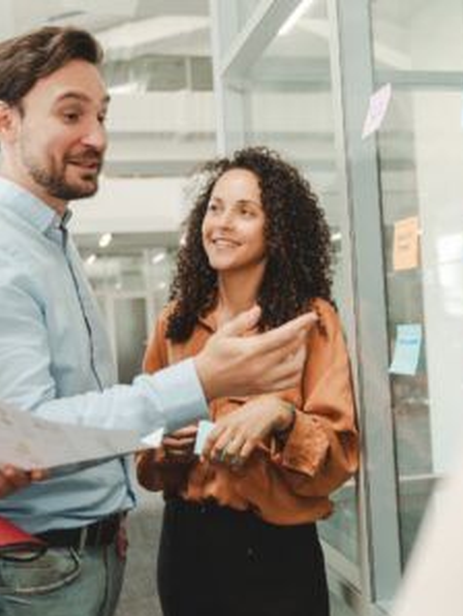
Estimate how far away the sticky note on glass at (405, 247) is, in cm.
177.0
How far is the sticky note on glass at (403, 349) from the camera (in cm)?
175.9
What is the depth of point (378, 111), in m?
1.739
